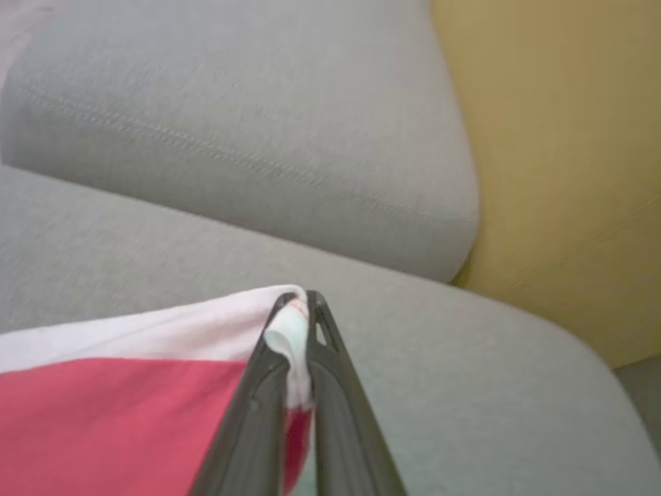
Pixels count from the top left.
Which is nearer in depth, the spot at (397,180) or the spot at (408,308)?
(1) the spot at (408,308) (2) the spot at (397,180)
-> 1
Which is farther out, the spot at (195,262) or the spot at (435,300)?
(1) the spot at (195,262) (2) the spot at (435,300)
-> 2
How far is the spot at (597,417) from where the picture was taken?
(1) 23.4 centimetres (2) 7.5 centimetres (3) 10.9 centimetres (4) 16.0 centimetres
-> 1
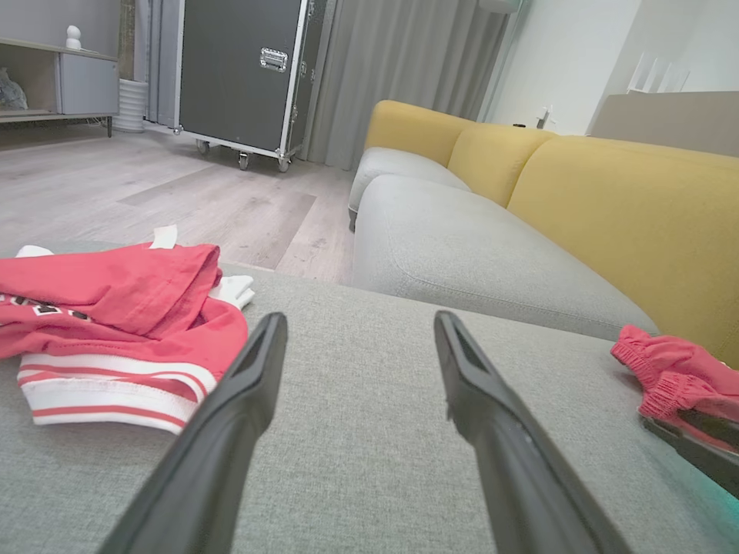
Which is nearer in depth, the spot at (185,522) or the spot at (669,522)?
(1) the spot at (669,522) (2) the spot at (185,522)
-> 2
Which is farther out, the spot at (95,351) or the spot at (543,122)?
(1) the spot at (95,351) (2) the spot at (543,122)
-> 2
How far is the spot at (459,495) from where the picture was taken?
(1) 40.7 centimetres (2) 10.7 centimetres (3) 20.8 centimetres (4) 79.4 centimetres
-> 3
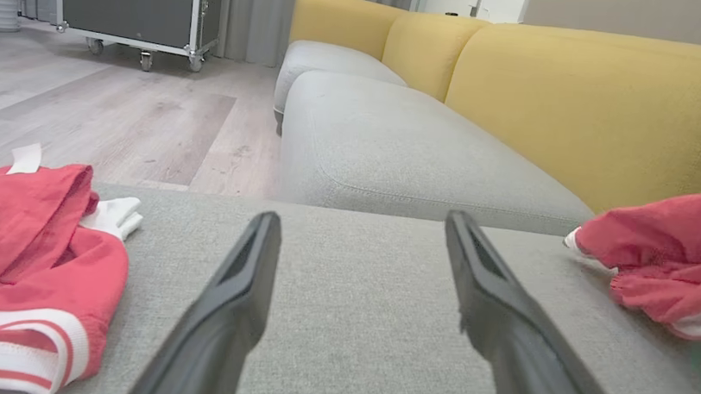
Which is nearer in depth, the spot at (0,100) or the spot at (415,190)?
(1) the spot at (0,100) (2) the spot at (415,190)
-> 2
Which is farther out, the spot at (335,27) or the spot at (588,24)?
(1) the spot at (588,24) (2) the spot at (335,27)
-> 2
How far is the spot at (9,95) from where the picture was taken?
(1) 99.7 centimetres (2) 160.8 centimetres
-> 2
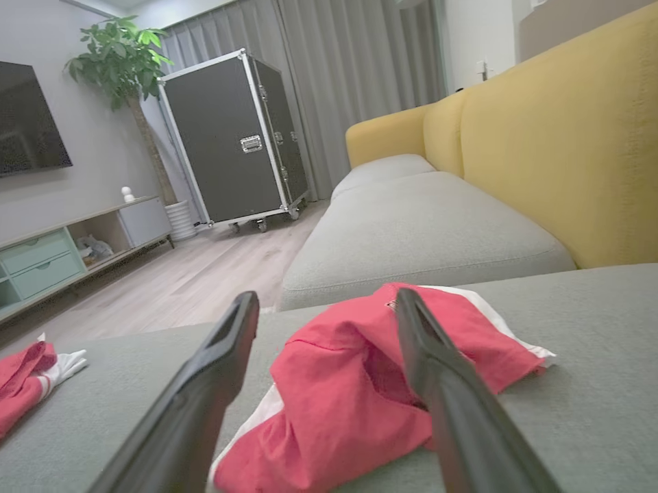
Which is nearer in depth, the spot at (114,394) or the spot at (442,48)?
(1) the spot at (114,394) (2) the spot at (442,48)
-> 1
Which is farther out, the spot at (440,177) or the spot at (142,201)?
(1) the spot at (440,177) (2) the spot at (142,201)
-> 2
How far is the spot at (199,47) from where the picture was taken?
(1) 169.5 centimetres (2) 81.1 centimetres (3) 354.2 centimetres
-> 3
